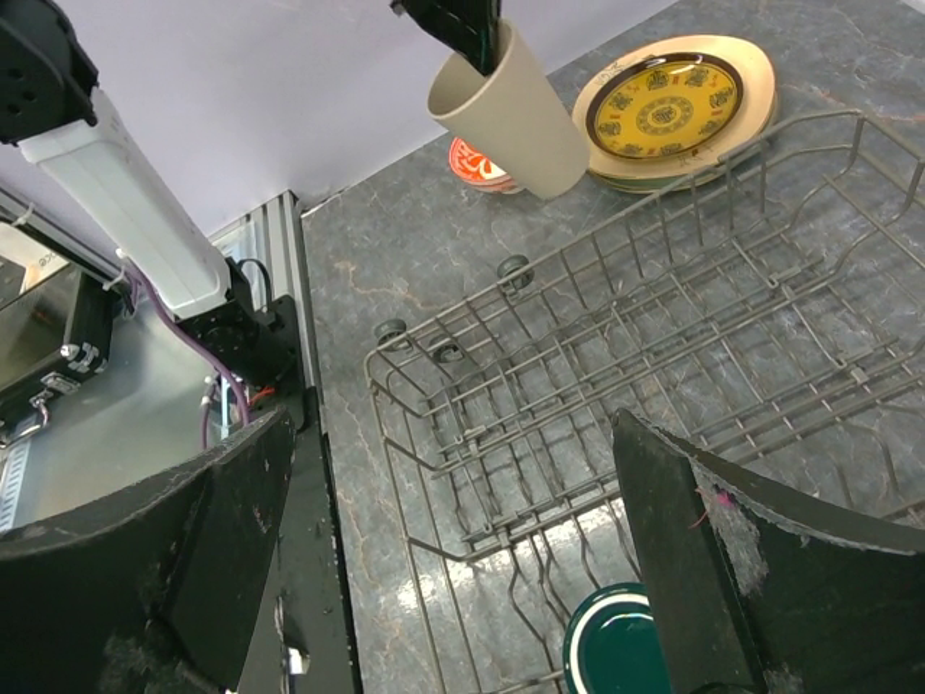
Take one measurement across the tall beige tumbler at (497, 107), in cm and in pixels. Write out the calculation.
Physical span ≈ 13.3 cm
Edges: (464, 59), (559, 194)
Span in pixels = sqrt((559 - 464)^2 + (194 - 59)^2) = 165 px
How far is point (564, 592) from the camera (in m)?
0.42
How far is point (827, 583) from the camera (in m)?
0.06
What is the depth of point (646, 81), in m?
0.61
